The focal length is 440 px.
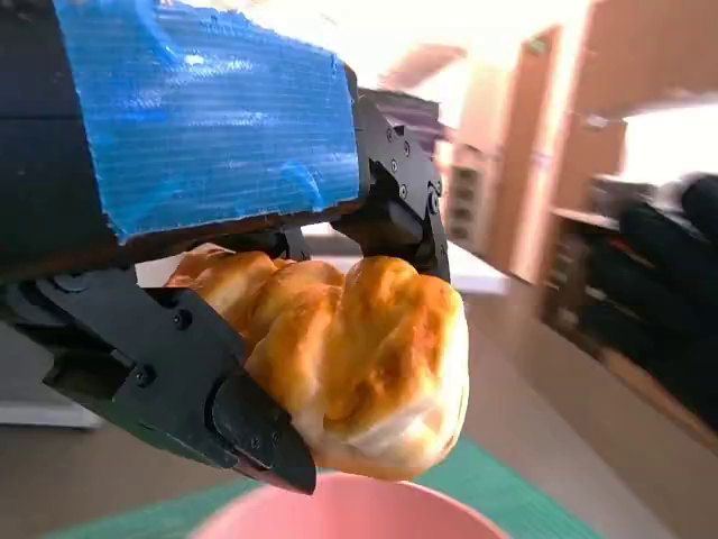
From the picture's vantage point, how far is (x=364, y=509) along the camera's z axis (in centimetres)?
29.6

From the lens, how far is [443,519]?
287mm

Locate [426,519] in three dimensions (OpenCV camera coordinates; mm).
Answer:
(46, 164, 291)

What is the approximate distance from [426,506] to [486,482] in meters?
0.180

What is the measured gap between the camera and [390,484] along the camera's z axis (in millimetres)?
299

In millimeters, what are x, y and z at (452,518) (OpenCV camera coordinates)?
(62, 161, 285)

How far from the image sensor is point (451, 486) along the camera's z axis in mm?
431

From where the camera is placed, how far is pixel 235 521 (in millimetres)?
250

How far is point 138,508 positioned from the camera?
1.198 ft

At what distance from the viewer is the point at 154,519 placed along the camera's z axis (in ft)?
1.158

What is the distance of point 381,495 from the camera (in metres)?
0.298

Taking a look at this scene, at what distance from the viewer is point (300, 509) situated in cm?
28.2

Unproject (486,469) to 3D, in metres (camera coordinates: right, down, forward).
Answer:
(0.136, 0.209, 0.462)
